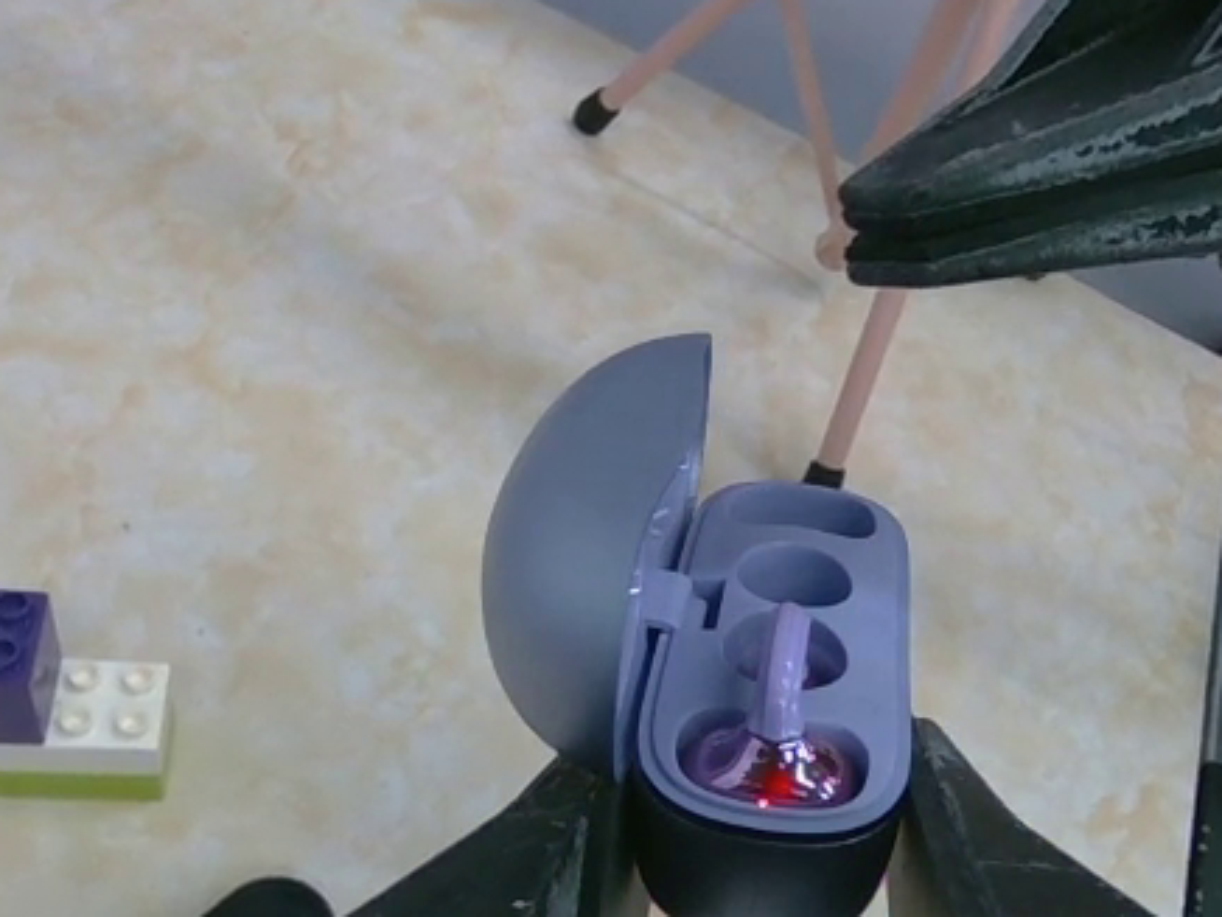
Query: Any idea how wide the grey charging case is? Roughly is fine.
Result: 2 inches
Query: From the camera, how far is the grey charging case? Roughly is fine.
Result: 5 inches
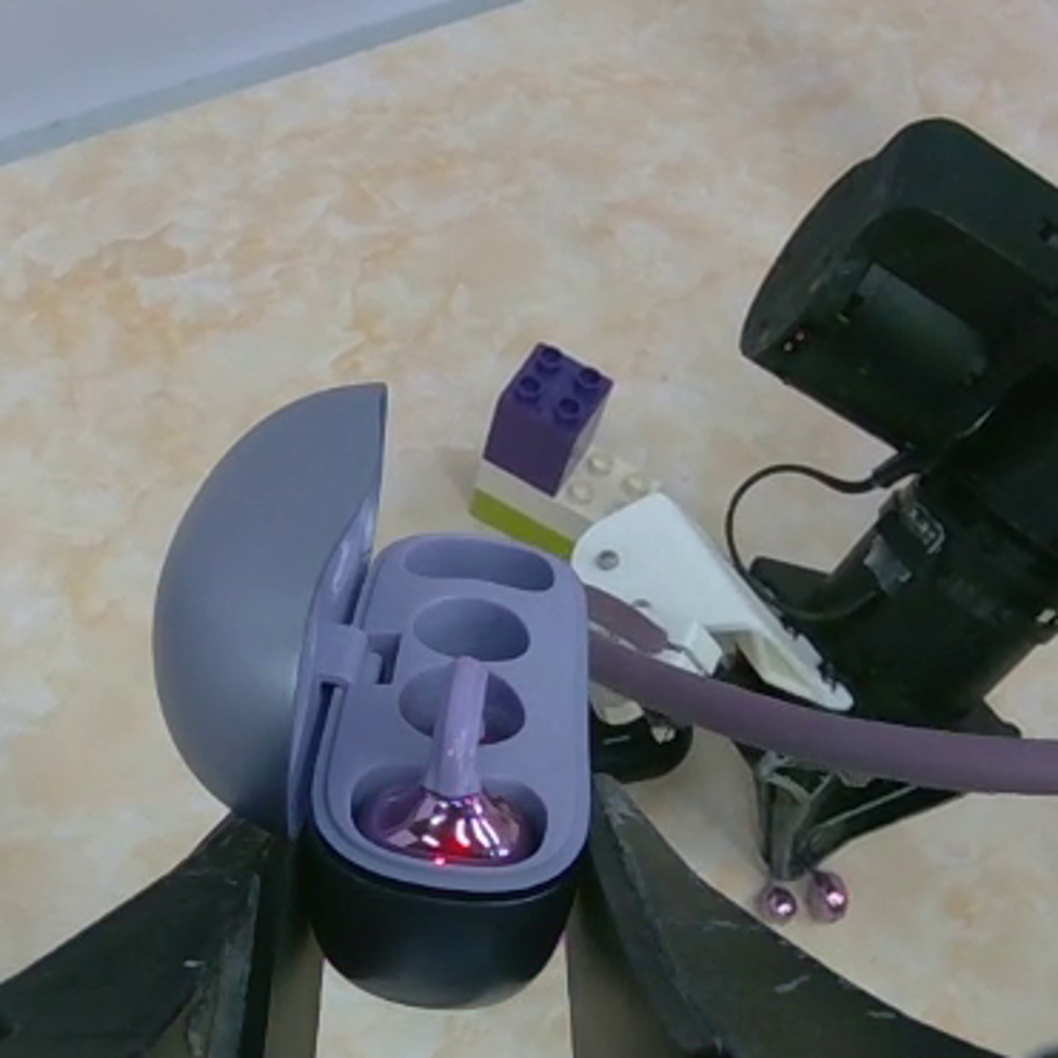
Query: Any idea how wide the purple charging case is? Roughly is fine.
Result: 2 inches
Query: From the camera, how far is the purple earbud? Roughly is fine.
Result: 5 inches
